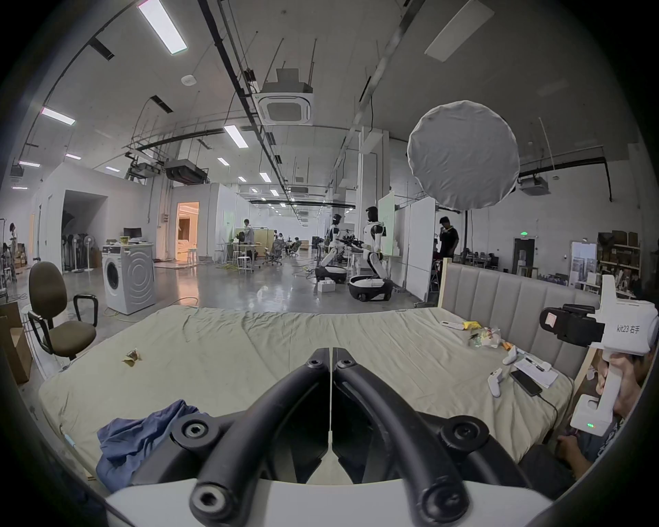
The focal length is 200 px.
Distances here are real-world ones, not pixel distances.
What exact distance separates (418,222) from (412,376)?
3203 mm

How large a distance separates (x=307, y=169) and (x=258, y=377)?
8.57m

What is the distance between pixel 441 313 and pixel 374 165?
6087mm

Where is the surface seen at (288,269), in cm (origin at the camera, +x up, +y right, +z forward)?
(-15.4, -131.3, 607.5)

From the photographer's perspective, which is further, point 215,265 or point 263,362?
point 215,265

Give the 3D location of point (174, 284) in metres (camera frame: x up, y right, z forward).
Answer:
(-0.439, -3.291, 3.286)

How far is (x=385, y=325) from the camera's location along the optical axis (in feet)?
3.43

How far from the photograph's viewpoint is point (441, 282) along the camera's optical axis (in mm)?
1342

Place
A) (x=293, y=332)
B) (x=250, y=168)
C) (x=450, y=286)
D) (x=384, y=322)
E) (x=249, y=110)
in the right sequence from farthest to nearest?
(x=250, y=168)
(x=249, y=110)
(x=450, y=286)
(x=384, y=322)
(x=293, y=332)

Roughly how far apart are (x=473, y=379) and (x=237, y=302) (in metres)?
3.08

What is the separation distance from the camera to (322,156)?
744.5cm

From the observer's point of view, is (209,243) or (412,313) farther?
(209,243)

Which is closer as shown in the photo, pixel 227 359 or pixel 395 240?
pixel 227 359

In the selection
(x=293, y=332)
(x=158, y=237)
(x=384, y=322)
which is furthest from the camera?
(x=158, y=237)

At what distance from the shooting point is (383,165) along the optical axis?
19.637 ft

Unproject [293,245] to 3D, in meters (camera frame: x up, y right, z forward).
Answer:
(0.687, -1.341, 7.158)

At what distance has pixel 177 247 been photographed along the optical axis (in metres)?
5.85

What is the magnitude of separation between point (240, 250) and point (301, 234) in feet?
8.66

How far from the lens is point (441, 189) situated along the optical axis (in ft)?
4.15

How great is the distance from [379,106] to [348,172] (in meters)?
3.20

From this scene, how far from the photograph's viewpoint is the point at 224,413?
0.36 meters

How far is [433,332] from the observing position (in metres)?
0.92

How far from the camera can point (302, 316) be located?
3.742 ft
